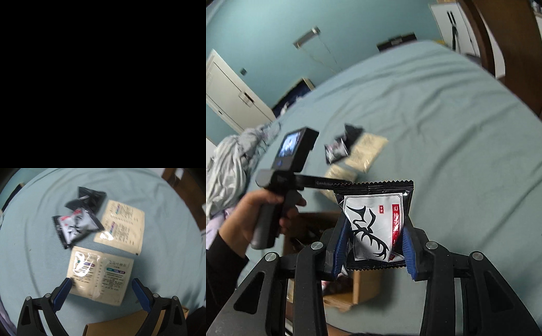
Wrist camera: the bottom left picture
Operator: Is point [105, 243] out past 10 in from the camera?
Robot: No
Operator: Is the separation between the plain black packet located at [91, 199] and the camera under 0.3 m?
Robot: Yes
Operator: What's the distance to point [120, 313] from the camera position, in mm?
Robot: 109 mm
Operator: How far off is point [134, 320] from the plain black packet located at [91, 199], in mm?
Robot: 223 mm
